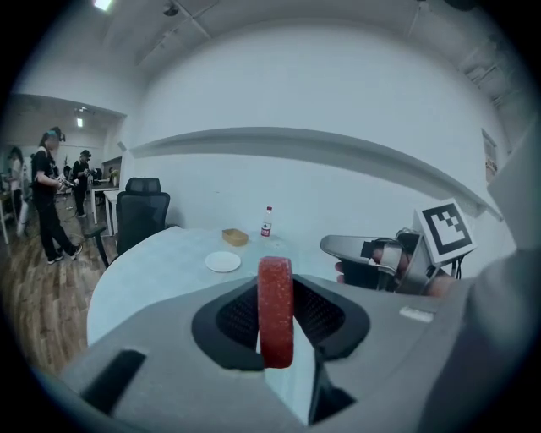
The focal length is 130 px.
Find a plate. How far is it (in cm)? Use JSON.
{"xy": [224, 262], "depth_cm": 52.1}
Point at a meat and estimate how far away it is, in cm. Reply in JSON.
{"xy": [276, 311], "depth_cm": 8.0}
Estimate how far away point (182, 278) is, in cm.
37.1
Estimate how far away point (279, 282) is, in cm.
8.9
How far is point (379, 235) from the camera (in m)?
0.76
